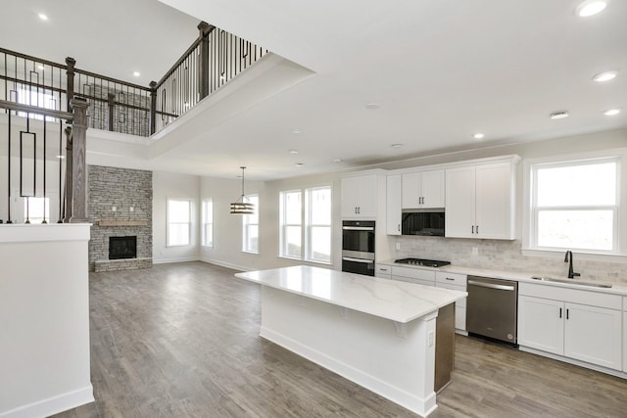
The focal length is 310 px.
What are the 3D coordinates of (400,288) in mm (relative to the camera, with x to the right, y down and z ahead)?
(881, 806, 3154)

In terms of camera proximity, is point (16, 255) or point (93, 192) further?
point (93, 192)

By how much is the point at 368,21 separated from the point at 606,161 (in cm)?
368

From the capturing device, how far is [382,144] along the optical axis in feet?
14.2

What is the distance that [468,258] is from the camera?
4.64 meters

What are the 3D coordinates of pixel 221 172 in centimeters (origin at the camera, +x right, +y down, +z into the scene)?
(-205, -81, 694)

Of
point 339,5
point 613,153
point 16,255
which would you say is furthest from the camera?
point 613,153

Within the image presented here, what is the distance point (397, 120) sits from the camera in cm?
329

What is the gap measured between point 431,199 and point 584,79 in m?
2.61

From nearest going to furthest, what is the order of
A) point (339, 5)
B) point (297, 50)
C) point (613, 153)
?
point (339, 5)
point (297, 50)
point (613, 153)

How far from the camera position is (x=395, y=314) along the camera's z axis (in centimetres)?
229

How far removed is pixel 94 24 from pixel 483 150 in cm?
715

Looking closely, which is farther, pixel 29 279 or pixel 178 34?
pixel 178 34

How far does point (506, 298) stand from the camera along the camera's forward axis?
377 centimetres

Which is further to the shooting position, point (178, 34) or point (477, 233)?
point (178, 34)

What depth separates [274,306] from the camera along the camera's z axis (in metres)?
3.91

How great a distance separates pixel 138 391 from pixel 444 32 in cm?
365

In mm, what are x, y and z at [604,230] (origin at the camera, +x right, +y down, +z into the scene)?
(3407, 252, 3629)

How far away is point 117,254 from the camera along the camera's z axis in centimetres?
931

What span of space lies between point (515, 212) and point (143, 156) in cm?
630

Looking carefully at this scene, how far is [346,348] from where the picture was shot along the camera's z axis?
3074 mm

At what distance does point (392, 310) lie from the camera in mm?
2383

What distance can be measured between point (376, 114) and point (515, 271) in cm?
295
